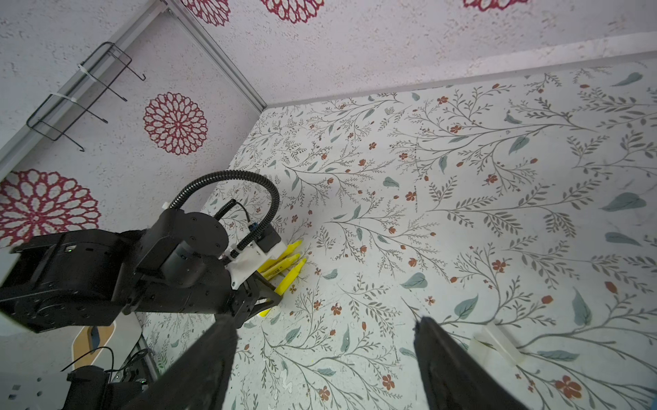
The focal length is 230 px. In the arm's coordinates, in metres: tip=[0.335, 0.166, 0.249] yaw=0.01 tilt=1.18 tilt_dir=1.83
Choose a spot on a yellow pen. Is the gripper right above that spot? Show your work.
Yellow pen: at (281, 288)
Going straight down, the gripper lands at: (433, 366)
Error right in the picture ≈ -0.214 m
Error up in the picture ≈ 0.106 m
Picture right, in the arm's axes = (cos(yaw), sin(yaw)) = (cos(0.01), sin(0.01)) = (1.000, 0.010)
Picture up, in the arm's axes = (-sin(yaw), cos(yaw)) = (-0.010, 1.000)
Move = error right × picture right + error up × picture up = -0.214 × (1.000, 0.010) + 0.106 × (-0.010, 1.000) = (-0.215, 0.104) m
Goal = tip + move = (0.335, 0.166) + (-0.215, 0.104) = (0.120, 0.270) m
Length of the move = √((-0.215)² + 0.104²) = 0.239 m
Lined up (within 0.02 m)? 0.239 ≥ 0.02, so no
